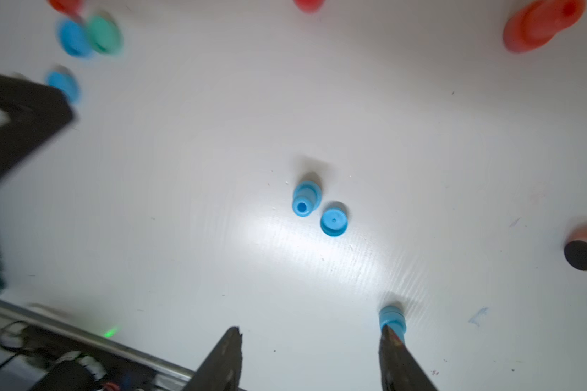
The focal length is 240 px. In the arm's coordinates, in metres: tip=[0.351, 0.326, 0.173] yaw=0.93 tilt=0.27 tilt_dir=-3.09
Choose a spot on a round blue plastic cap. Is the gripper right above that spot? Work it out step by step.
Round blue plastic cap: at (334, 219)
Spot straight below the gripper: (336, 224)
Error right in the image ~ -0.003 m
Error up in the image ~ 0.005 m
Image right, in the arm's axes = (cos(yaw), sin(yaw)) = (cos(0.93), sin(0.93)) = (0.598, 0.802)
Image up, in the arm's axes = (-sin(yaw), cos(yaw)) = (-0.802, 0.598)
Move = error right * image right + error up * image up = -0.003 * (0.598, 0.802) + 0.005 * (-0.802, 0.598) = (-0.006, 0.001) m
Goal = tip + move = (0.351, 0.326) + (-0.006, 0.001) = (0.345, 0.327) m
Distance to move = sqrt((-0.006)**2 + 0.001**2) = 0.006 m
Lined up (within 0.02 m)? 0.006 < 0.02, so yes
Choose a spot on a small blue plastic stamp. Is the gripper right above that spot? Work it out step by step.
Small blue plastic stamp: at (308, 191)
Spot straight below the gripper: (336, 224)
Error right in the image ~ -0.025 m
Error up in the image ~ 0.033 m
Image right, in the arm's axes = (cos(yaw), sin(yaw)) = (cos(0.93), sin(0.93)) = (0.598, 0.802)
Image up, in the arm's axes = (-sin(yaw), cos(yaw)) = (-0.802, 0.598)
Move = error right * image right + error up * image up = -0.025 * (0.598, 0.802) + 0.033 * (-0.802, 0.598) = (-0.041, 0.000) m
Goal = tip + move = (0.351, 0.326) + (-0.041, 0.000) = (0.310, 0.326) m
Distance to move = sqrt((-0.041)**2 + 0.000**2) = 0.041 m
Lined up (within 0.02 m)? 0.041 >= 0.02, so no
